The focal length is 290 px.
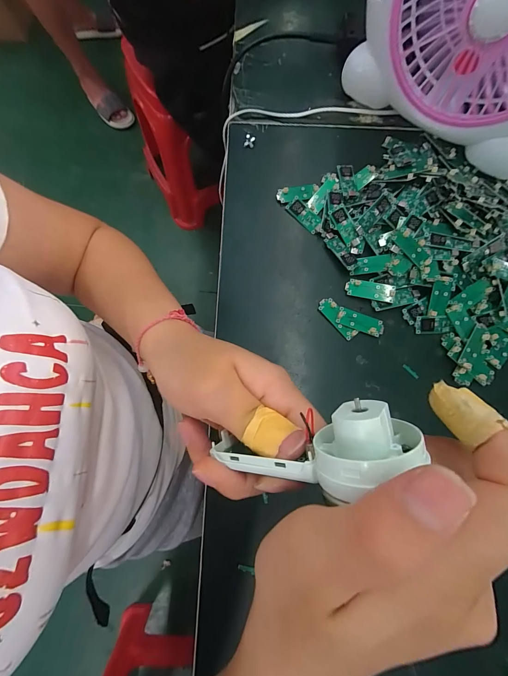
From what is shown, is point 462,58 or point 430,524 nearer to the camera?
point 430,524

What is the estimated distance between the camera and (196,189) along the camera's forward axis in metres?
1.06

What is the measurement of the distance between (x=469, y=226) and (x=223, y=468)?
353 millimetres

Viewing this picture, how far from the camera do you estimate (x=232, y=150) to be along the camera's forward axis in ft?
1.23

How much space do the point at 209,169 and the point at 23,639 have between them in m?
1.08

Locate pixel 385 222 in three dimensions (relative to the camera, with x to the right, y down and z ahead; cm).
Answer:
(14.6, -12.9, 32.6)

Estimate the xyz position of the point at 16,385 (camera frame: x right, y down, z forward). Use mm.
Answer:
(-123, 25, 152)

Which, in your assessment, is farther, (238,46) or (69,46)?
(69,46)

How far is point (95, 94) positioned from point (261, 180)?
54.91 inches

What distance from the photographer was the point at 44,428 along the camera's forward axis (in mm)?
158

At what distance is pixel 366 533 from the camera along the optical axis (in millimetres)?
77

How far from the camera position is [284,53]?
397 millimetres

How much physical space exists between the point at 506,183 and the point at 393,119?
159 millimetres

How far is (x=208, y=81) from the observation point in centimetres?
66.2

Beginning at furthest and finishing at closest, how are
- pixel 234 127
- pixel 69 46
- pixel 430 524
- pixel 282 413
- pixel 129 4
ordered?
pixel 69 46 > pixel 129 4 > pixel 234 127 > pixel 282 413 > pixel 430 524

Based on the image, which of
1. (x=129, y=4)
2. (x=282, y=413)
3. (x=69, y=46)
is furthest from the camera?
(x=69, y=46)

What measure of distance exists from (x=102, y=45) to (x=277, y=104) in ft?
5.25

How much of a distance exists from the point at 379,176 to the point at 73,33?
5.191 ft

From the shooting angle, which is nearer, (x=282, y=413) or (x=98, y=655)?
(x=282, y=413)

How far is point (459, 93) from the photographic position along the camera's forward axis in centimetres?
36.0

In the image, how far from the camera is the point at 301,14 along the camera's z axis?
43.0 centimetres

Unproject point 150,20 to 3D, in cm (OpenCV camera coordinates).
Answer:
(-21.0, -64.6, 59.5)

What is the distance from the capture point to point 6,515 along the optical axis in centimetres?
13.9
